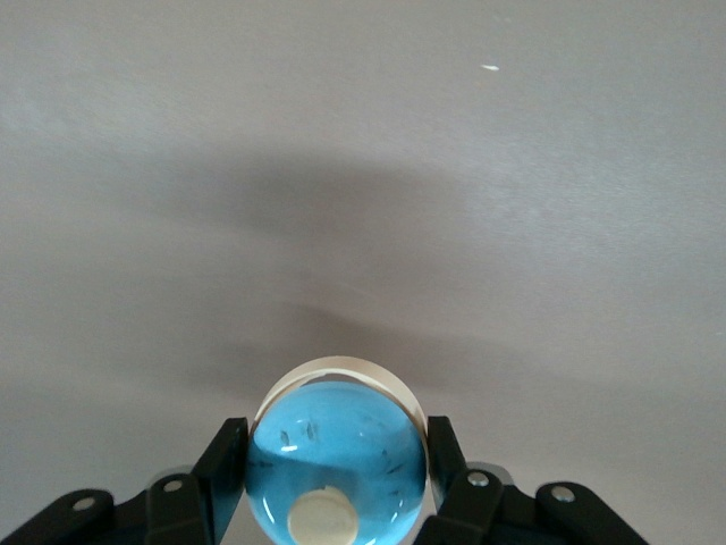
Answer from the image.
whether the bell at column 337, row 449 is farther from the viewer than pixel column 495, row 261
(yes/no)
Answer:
No.
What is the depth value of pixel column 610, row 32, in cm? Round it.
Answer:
19 centimeters.
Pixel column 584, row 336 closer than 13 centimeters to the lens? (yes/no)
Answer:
No.
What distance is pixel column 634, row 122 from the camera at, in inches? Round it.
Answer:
8 inches.
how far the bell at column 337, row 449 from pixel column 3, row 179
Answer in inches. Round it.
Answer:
9 inches.
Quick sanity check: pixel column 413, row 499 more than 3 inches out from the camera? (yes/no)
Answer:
Yes.
